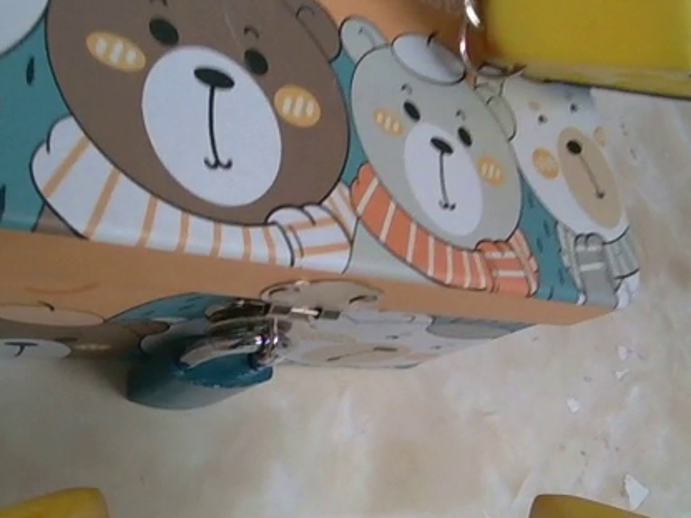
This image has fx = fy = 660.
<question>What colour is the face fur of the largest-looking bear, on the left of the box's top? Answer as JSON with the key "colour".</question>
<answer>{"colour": "brown"}</answer>
<question>i need the depth for the point at (281, 480)
Reply in plain English.</question>
<answer>Depth: 6 inches.</answer>
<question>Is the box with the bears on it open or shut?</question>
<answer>The box is shut.</answer>
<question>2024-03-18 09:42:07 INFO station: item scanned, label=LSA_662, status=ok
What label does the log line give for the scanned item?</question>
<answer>LSA_662</answer>
<question>depth from camera for the teal padlock located at (200, 366)
Reply in plain English.</question>
<answer>5 inches.</answer>
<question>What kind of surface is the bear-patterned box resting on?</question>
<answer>A pale, marbled surface</answer>
